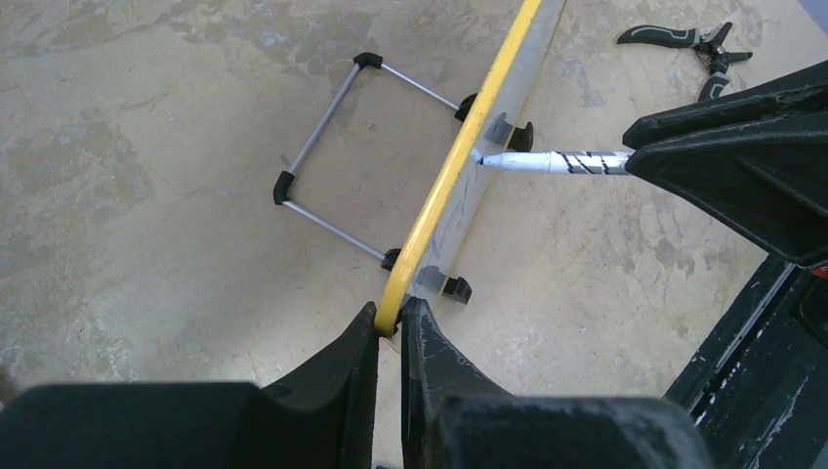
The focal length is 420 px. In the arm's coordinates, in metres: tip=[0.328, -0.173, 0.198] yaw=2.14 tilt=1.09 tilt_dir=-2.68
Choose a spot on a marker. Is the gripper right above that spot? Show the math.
Marker: pixel (553, 161)
Going straight down, the gripper lands at: (397, 307)
Offset right in the image ≈ 0.067 m
Offset up in the image ≈ 0.063 m
Image right, in the arm's axes = (cos(yaw), sin(yaw)) = (cos(2.14), sin(2.14)) = (-0.539, 0.842)
Image up, in the arm's axes = (-sin(yaw), cos(yaw)) = (-0.842, -0.539)
Move = offset right × image right + offset up × image up = 0.067 × (-0.539, 0.842) + 0.063 × (-0.842, -0.539) = (-0.089, 0.022) m
New position = tip + move = (0.328, -0.173) + (-0.089, 0.022) = (0.239, -0.151) m
Length of the move = √((-0.089)² + 0.022²) = 0.092 m
Lined up (within 0.02 m)? 0.092 ≥ 0.02, so no
